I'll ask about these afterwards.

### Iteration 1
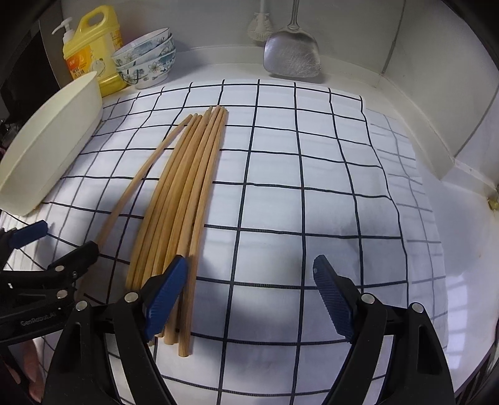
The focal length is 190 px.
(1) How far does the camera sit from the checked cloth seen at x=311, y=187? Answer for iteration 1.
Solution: Around 15.3 cm.

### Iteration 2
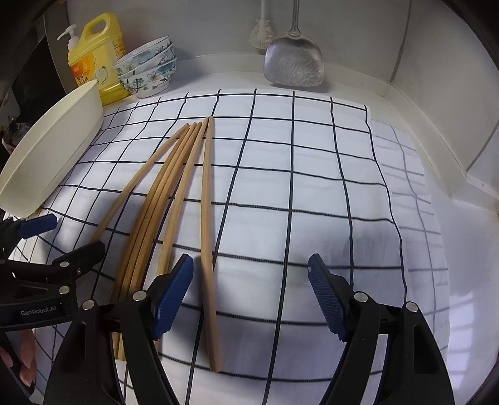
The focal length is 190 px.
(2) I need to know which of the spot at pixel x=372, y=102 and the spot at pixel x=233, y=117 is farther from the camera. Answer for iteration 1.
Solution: The spot at pixel x=372, y=102.

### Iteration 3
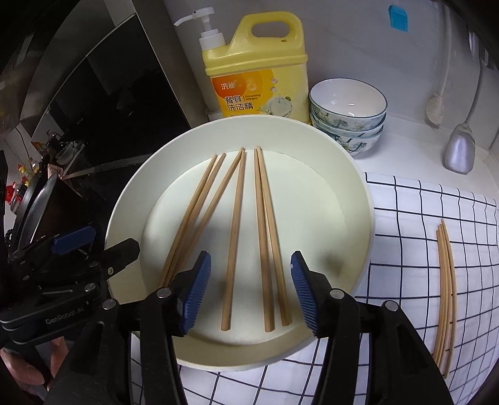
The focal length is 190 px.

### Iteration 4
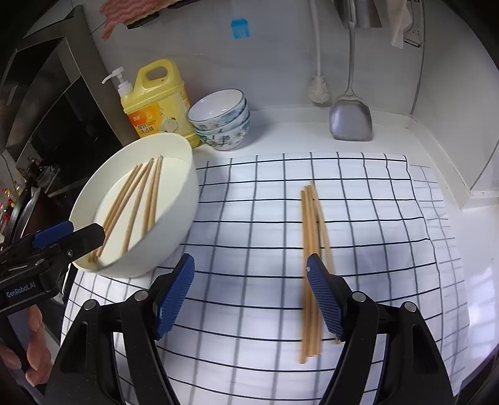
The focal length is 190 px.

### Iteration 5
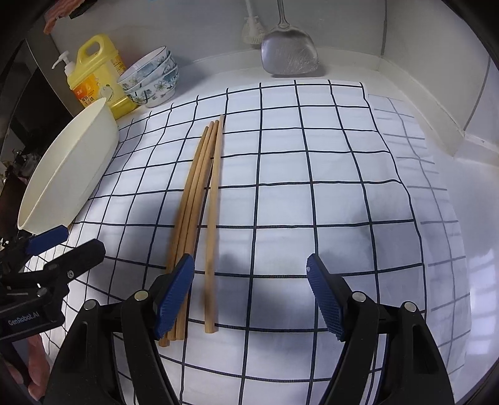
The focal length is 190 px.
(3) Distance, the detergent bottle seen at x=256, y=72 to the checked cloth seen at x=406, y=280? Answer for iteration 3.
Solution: Around 31.5 cm.

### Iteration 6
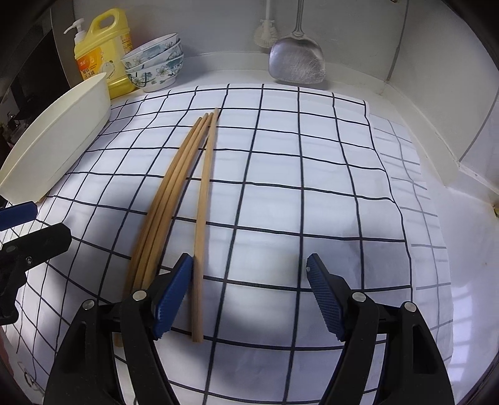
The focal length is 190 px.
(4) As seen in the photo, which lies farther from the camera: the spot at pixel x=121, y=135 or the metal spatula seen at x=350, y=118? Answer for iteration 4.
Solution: The spot at pixel x=121, y=135.
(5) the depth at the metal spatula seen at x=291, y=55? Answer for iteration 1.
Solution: Around 21.7 cm.
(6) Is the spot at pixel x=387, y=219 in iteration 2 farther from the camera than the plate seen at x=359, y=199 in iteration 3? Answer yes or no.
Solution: No.
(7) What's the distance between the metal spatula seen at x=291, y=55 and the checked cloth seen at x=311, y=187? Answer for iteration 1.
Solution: Around 22.8 cm.
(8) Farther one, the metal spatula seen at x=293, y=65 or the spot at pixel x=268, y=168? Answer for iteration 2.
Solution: The metal spatula seen at x=293, y=65.
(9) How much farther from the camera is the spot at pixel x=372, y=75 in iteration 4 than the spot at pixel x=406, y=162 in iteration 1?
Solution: 9.7 cm.
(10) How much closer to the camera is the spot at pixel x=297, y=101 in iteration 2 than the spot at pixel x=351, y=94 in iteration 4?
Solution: 8.7 cm.
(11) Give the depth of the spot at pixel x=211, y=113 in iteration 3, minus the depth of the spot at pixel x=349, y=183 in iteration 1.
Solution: 20.1 cm.
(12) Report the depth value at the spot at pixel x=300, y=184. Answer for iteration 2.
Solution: Around 15.1 cm.
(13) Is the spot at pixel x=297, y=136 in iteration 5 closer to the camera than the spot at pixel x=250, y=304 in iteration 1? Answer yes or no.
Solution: No.
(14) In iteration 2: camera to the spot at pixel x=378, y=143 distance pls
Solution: Around 17.5 cm.
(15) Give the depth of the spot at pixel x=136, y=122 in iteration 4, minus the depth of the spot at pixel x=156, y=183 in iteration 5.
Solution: 12.8 cm.
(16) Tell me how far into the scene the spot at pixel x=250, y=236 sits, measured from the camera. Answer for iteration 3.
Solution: Around 20.9 cm.
